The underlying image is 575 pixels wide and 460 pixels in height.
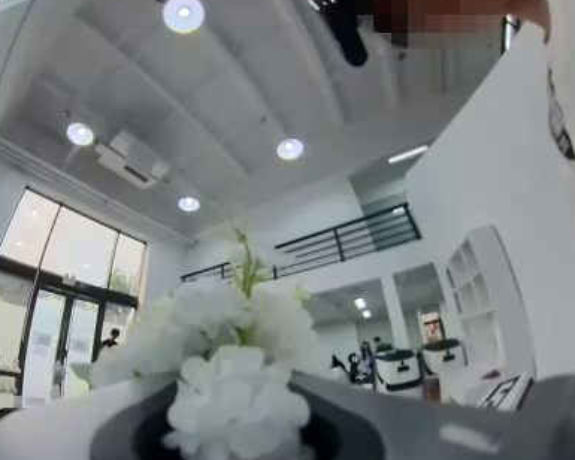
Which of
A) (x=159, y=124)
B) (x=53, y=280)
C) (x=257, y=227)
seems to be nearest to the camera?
(x=53, y=280)

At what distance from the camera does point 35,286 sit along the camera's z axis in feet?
8.00

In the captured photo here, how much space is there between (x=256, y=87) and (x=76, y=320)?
6.30 meters

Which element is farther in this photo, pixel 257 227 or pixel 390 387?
pixel 257 227

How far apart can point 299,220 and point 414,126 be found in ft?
12.17

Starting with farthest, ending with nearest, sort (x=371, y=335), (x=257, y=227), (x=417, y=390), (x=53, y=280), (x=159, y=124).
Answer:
(x=371, y=335)
(x=257, y=227)
(x=159, y=124)
(x=53, y=280)
(x=417, y=390)

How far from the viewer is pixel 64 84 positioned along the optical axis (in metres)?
2.66

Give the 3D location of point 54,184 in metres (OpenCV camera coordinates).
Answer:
(-4.860, -1.190, 3.203)

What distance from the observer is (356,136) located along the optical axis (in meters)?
5.75

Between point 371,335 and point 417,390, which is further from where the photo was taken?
point 371,335

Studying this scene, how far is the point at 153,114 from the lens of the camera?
4112mm

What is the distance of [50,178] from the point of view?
300.7 centimetres

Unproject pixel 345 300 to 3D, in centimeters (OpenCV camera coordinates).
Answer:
(146.9, 169.4, 545.0)

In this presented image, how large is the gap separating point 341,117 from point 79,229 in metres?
6.84

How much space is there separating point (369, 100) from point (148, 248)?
6870mm

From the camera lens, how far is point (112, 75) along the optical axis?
10.257 ft

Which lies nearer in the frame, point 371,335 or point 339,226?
point 339,226

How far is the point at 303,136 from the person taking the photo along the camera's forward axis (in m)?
5.87

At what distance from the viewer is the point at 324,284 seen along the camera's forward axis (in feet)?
14.59

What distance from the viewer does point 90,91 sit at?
9.982 feet

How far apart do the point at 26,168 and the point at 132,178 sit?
2337 millimetres

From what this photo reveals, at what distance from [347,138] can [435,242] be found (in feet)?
11.33

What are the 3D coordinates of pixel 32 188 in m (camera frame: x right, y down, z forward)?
(-5.105, -1.082, 2.771)
